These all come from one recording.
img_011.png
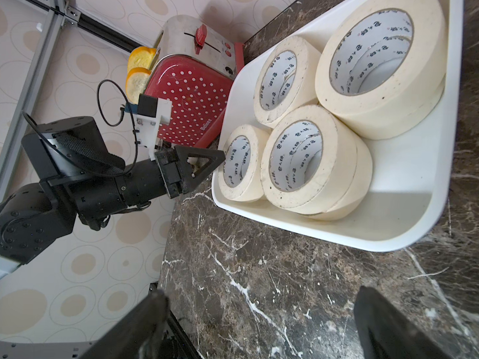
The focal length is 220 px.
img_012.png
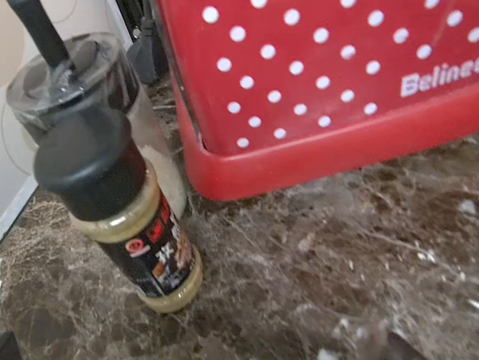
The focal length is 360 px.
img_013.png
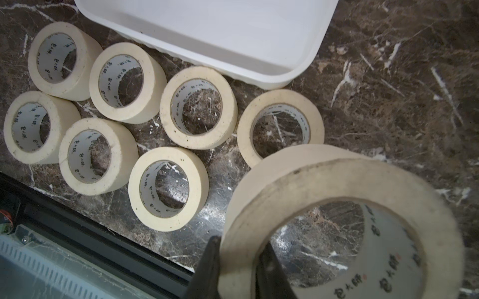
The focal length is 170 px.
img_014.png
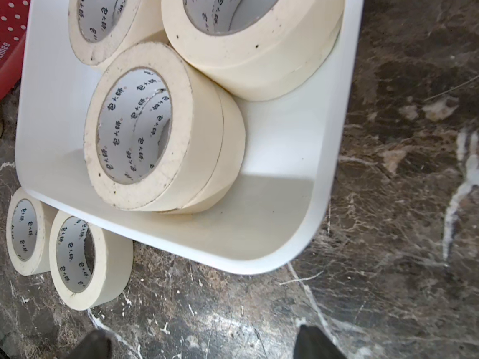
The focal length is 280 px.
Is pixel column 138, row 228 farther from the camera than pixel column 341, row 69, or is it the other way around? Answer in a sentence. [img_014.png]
Of pixel column 138, row 228 and pixel column 341, row 69, the more distant from the viewpoint is pixel column 138, row 228.
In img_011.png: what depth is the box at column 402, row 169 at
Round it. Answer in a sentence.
Measured from the camera, the box at column 402, row 169 is 22 centimeters away.
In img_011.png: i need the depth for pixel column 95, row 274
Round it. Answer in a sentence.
The distance between the camera and pixel column 95, row 274 comes out to 75 centimeters.
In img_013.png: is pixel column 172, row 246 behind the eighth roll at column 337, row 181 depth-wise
yes
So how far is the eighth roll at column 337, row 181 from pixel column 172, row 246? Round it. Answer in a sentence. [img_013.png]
The actual distance between the eighth roll at column 337, row 181 and pixel column 172, row 246 is close to 30 centimeters.
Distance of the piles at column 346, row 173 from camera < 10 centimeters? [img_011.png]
no
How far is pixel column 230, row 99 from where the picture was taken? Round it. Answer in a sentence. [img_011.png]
From where the picture was taken, pixel column 230, row 99 is about 43 centimeters away.
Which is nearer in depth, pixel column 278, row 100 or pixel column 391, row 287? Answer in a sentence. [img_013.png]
Looking at pixel column 278, row 100 and pixel column 391, row 287, what sits nearer the lens is pixel column 391, row 287.
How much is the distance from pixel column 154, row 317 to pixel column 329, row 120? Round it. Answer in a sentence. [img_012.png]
The distance from pixel column 154, row 317 to pixel column 329, row 120 is 14 centimeters.
